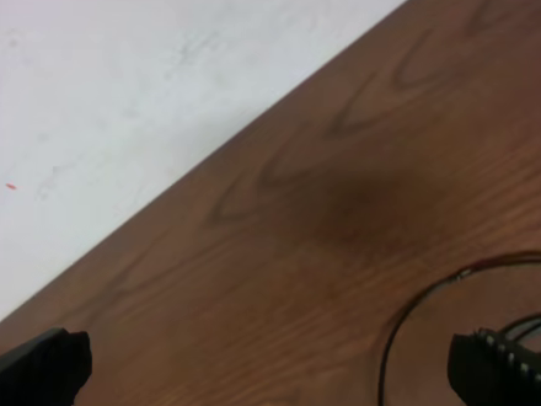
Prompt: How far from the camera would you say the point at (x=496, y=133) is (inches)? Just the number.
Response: 16.3

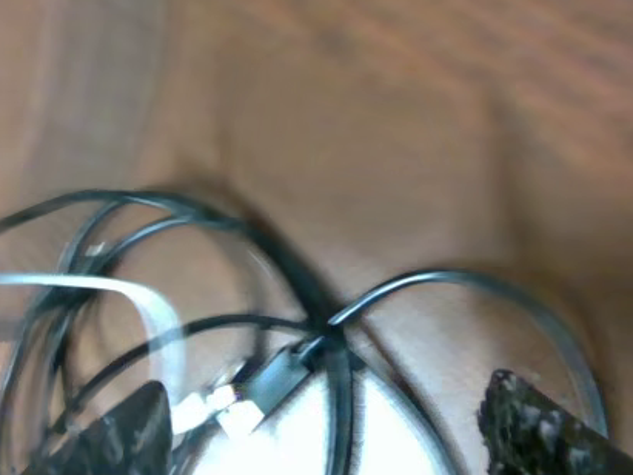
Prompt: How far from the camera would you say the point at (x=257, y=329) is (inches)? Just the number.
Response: 7.8

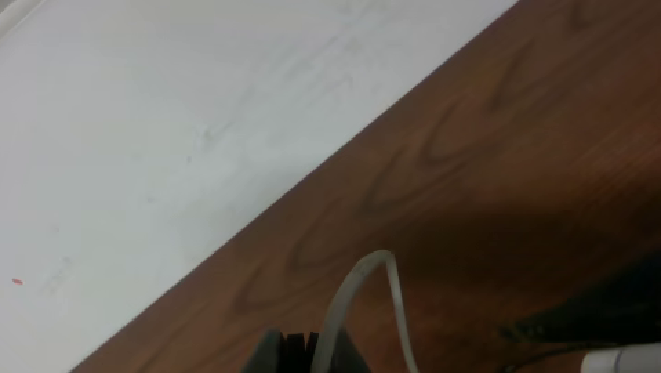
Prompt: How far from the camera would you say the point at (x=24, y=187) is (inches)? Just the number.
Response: 17.1

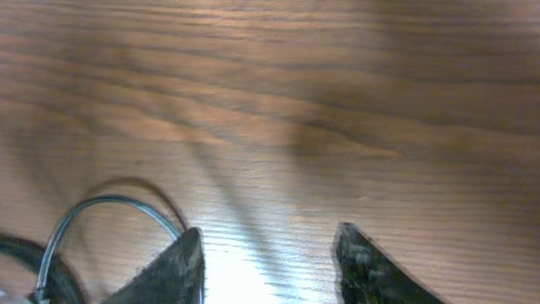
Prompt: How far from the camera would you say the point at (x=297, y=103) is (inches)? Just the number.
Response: 7.5

